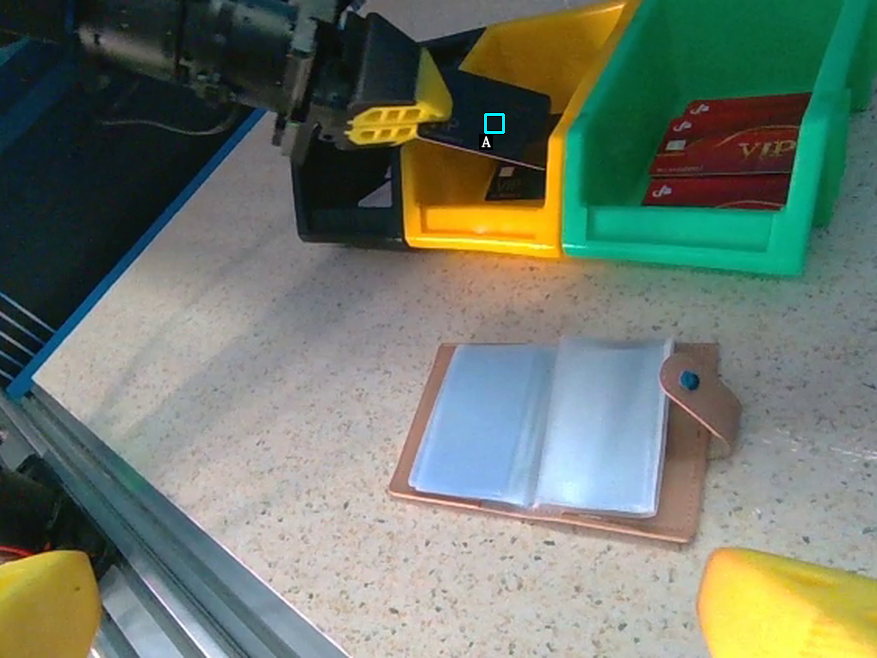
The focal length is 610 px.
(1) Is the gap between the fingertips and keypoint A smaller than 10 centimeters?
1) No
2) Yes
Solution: 1) No
